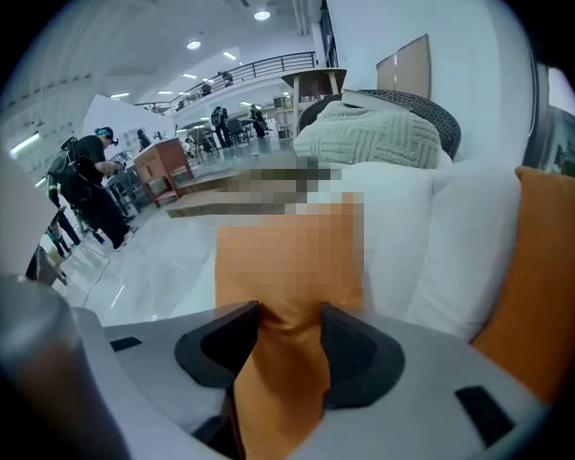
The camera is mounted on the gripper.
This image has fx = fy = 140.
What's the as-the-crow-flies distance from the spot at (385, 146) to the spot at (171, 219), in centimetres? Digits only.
172.1

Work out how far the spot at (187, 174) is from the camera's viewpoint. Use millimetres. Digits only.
1573

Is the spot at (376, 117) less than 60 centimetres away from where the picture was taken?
yes

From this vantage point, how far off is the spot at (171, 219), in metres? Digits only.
1.221

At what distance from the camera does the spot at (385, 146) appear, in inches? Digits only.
8.3

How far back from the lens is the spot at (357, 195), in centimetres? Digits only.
18.7

